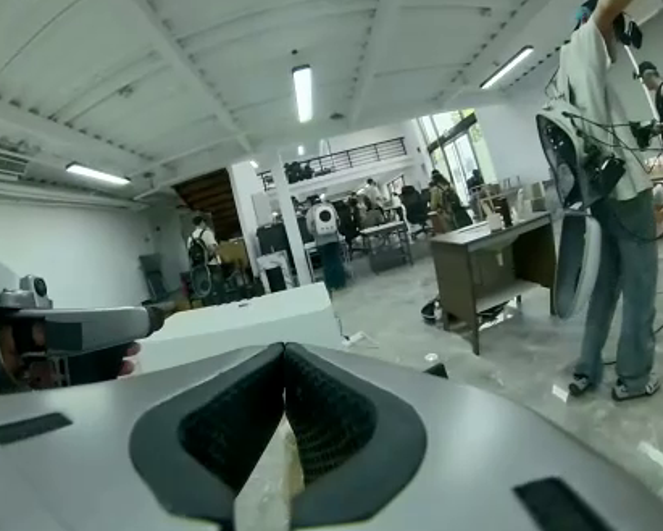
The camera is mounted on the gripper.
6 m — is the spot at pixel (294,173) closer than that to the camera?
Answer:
yes
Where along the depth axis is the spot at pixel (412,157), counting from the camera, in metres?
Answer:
4.804 m
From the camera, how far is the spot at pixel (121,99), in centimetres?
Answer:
159.5 cm
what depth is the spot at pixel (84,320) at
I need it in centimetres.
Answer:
11.2 cm
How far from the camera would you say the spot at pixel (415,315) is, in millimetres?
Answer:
2369 mm
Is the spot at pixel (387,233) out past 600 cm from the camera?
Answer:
no
